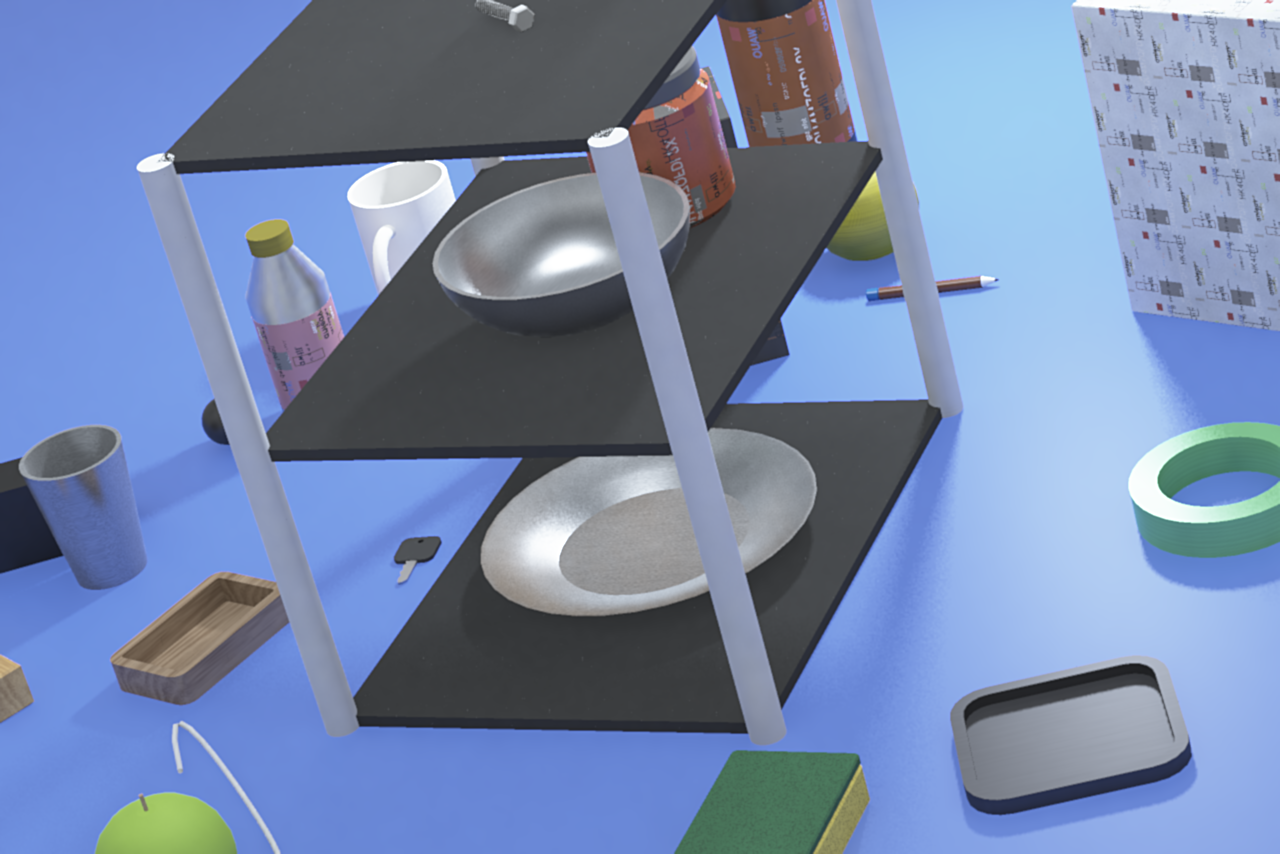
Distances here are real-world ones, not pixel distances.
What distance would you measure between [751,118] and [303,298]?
1.165ft

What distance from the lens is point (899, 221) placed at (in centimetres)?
226.4

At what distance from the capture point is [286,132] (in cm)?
200.1

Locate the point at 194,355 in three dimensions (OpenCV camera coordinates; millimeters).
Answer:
(-318, -51, 2667)

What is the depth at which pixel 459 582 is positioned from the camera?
7.481 ft

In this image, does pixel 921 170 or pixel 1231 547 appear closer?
pixel 1231 547

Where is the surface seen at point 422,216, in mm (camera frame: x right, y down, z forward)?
(-150, -145, 2575)

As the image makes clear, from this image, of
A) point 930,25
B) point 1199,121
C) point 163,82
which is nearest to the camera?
point 1199,121

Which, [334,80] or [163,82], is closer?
[334,80]

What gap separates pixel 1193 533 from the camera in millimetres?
2113

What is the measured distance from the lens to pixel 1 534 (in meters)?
2.436

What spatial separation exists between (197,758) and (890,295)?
0.588 m

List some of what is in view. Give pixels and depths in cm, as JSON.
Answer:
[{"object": "key", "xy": [415, 554], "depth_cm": 233.4}, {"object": "pen", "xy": [941, 284], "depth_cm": 247.1}]

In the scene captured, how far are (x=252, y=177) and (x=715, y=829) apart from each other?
111.0 centimetres

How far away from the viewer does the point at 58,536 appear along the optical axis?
238.2cm

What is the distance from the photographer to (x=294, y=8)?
126.77 inches

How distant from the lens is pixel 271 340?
8.165 feet

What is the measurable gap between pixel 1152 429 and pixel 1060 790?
37.6cm
